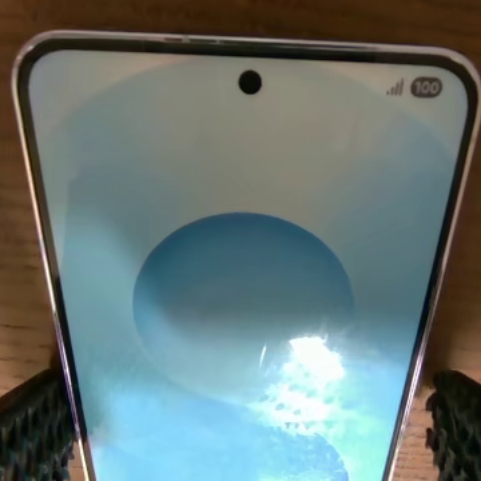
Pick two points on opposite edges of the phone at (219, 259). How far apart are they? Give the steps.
Physical span ≈ 7.2 cm
Edge pixels: (43, 254), (442, 267)
Span in pixels = √((442 - 43)² + (267 - 254)²) = 399 px
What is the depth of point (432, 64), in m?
0.07
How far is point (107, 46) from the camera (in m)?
0.07
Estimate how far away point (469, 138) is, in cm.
7.2
